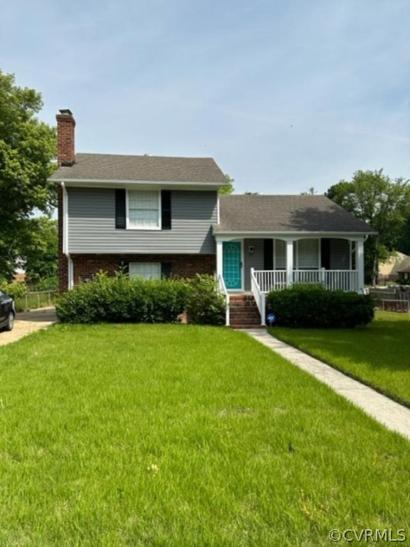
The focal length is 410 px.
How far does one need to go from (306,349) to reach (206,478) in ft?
20.8

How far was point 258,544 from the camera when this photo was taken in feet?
7.65

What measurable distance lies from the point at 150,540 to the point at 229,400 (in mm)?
2721

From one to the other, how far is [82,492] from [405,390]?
4.48 meters

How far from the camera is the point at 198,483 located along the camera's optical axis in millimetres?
2963

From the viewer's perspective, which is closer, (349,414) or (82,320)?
(349,414)

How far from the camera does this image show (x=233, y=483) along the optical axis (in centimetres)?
299

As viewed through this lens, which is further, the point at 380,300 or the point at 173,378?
the point at 380,300

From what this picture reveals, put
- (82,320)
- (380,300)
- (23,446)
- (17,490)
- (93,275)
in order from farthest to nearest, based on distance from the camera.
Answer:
1. (380,300)
2. (93,275)
3. (82,320)
4. (23,446)
5. (17,490)

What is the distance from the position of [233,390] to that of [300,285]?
8.73 m

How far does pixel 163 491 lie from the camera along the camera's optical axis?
2.86 metres

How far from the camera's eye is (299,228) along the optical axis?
52.4ft

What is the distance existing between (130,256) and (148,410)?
1211 centimetres

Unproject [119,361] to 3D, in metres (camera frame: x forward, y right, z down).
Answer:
(7.30, -1.52, 1.55)

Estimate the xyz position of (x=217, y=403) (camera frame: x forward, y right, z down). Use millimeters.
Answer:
(4906, 148, 1543)

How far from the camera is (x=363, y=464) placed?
333 centimetres

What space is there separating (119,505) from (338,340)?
8422 millimetres

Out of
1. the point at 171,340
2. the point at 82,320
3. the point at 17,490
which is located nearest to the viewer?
the point at 17,490

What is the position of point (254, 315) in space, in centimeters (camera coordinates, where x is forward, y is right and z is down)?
(1414, 169, 143)

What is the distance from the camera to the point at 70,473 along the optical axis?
3129 millimetres

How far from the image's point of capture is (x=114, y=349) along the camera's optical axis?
28.2 ft

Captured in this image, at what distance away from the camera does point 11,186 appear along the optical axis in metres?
23.3
